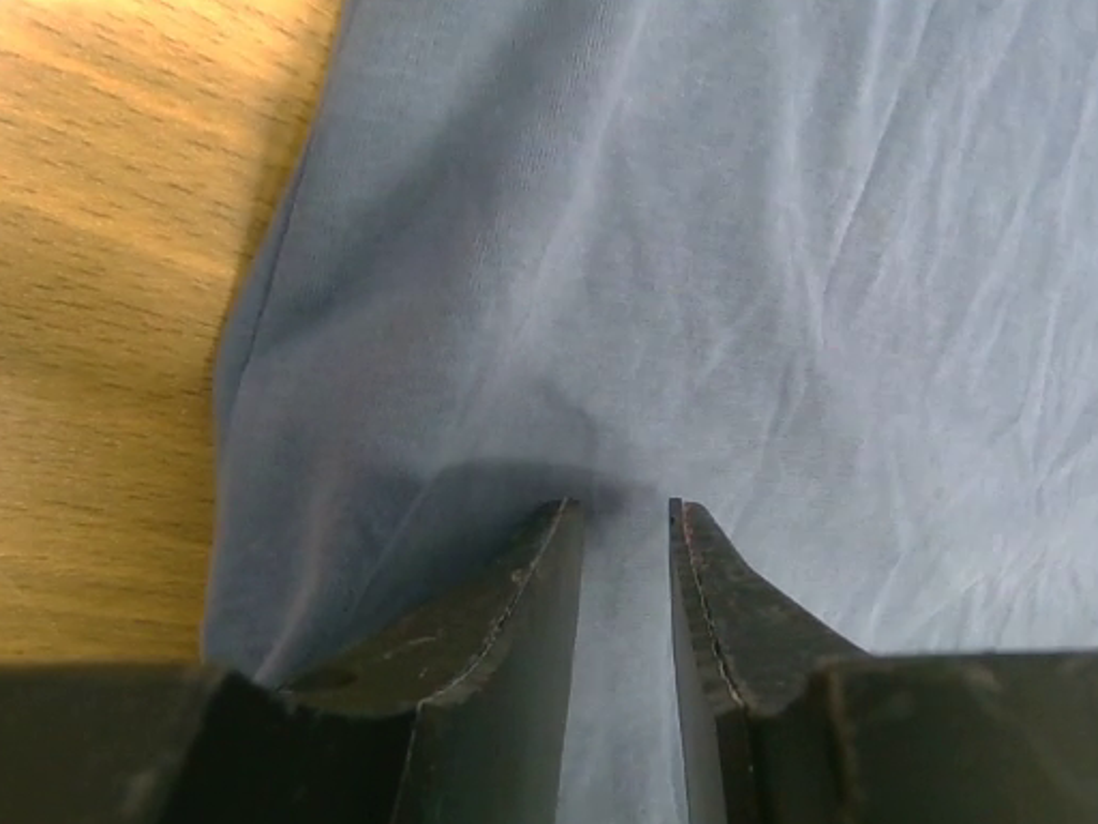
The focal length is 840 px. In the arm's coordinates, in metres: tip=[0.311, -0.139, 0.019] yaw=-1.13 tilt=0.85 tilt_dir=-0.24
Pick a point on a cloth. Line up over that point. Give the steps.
Cloth: at (891, 232)
Going straight down, the gripper lands at: (599, 505)
Error right in the picture ~ 0.074 m
Error up in the picture ~ 0.047 m
Picture right, in the arm's axes = (cos(yaw), sin(yaw)) = (cos(-1.13), sin(-1.13)) = (0.427, -0.904)
Picture up, in the arm's axes = (-sin(yaw), cos(yaw)) = (0.904, 0.427)
Move = error right * picture right + error up * picture up = 0.074 * (0.427, -0.904) + 0.047 * (0.904, 0.427) = (0.074, -0.047) m
New position = tip + move = (0.311, -0.139) + (0.074, -0.047) = (0.385, -0.186) m
Distance to move = sqrt(0.074**2 + (-0.047)**2) = 0.088 m
Lined up before the move (within 0.02 m)? 0.088 >= 0.02, so no
